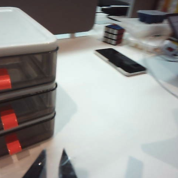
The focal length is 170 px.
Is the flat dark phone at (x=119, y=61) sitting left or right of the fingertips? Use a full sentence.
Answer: The flat dark phone at (x=119, y=61) lies to the gripper's right.
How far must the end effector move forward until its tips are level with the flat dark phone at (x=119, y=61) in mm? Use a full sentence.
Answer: The forward offset of the flat dark phone at (x=119, y=61) from the gripper's fingertips along the gripper's axis is 413 mm.
